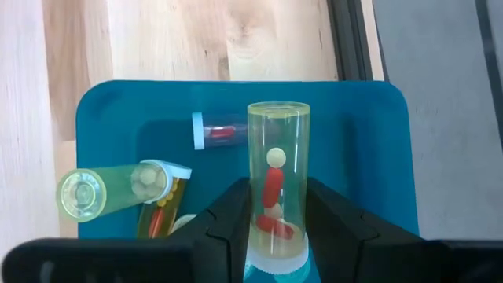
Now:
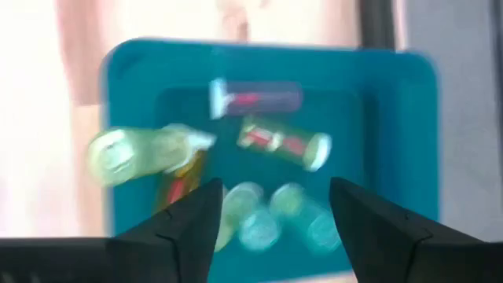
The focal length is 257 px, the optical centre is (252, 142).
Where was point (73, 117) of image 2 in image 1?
[58, 152]
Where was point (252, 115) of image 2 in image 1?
[233, 144]
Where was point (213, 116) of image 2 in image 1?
[195, 146]
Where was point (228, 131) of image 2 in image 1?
[210, 160]
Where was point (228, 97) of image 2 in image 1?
[206, 130]
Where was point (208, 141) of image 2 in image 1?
[188, 171]
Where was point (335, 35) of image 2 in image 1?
[313, 65]
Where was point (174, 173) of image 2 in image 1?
[156, 203]
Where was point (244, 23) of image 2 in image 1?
[224, 58]
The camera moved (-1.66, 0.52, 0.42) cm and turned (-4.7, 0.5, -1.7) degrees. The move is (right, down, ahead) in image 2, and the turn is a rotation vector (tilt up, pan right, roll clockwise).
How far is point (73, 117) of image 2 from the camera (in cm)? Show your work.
Match in image 1: (58, 152)
Lens distortion: small
Corrected for the turn = (58, 152) rotated by (4.7, -0.5, 1.7) degrees = (54, 125)
Shift in x = 54 − 73 = -19 px
Pixels from centre = 54 − 252 = -198 px
Depth = (focal length × move right − pixels from centre × move ahead) ÷ shift = (257 × (-1.66) − (-198) × 0.42) ÷ (-19) = (-426.62 − (-83.16)) ÷ (-19) = -343.46 ÷ (-19) = 18.1 cm
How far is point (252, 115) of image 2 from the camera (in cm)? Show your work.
Match in image 1: (233, 144)
Lens distortion: small
Corrected for the turn = (233, 144) rotated by (4.7, -0.5, 1.7) degrees = (231, 122)
Shift in x = 231 − 252 = -21 px
Pixels from centre = 231 − 252 = -21 px
Depth = (focal length × move right − pixels from centre × move ahead) ÷ shift = (257 × (-1.66) − (-21) × 0.42) ÷ (-21) = (-426.62 − (-8.82)) ÷ (-21) = -417.8 ÷ (-21) = 19.9 cm
